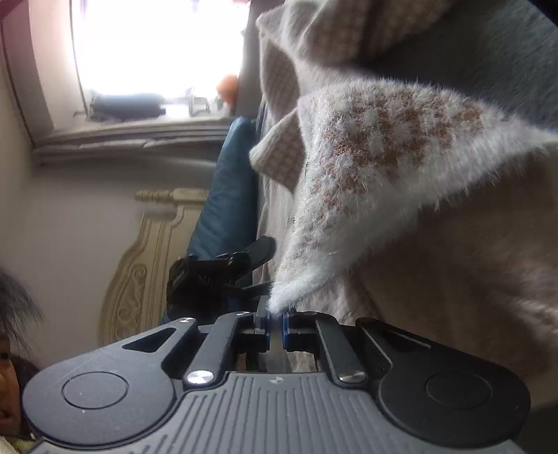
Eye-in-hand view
- viewer distance to pixel column 198, row 198: 169 cm
- pixel column 63, row 285 distance to camera: 132 cm
- greater camera distance (pixel column 149, row 324, pixel column 193, row 187): pixel column 193, row 187
- closer to camera (pixel column 251, row 207 vs pixel column 179, row 211): pixel column 251, row 207
- depth reading for pixel column 361, row 334: 9 cm
- spatial distance pixel column 198, row 198 to pixel column 179, row 211: 16 cm
